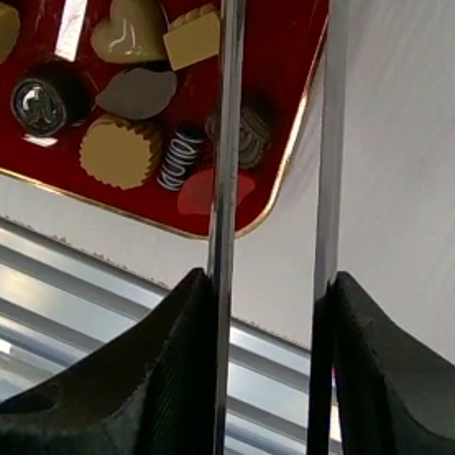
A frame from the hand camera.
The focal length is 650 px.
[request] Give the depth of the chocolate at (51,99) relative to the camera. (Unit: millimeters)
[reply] around 246 mm
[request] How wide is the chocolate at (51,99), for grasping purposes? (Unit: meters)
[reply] around 0.029 m
